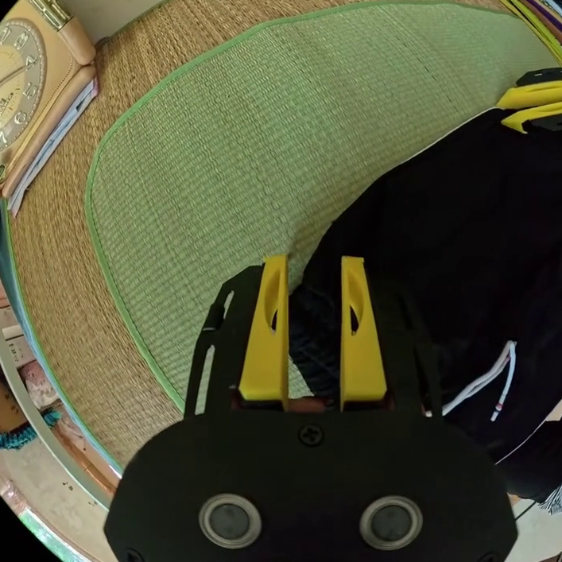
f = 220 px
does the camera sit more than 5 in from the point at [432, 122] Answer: Yes
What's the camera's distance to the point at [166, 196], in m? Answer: Approximately 0.221 m
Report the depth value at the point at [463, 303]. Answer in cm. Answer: Approximately 17.8 cm
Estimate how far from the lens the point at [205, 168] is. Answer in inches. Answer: Approximately 8.3 in
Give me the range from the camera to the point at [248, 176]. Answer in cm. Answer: Approximately 20.9 cm
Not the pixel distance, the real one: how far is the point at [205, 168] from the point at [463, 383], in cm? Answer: Approximately 36.2 cm
